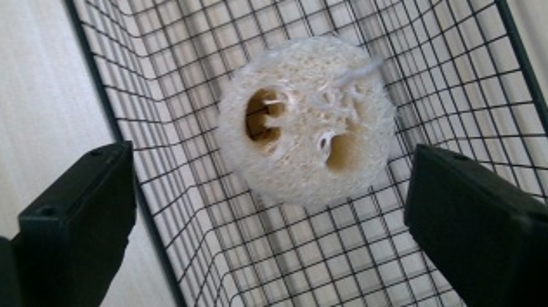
Edge to edge, the loofah spans 0.059 metres.
In camera coordinates, the loofah has a depth of 0.133 metres.
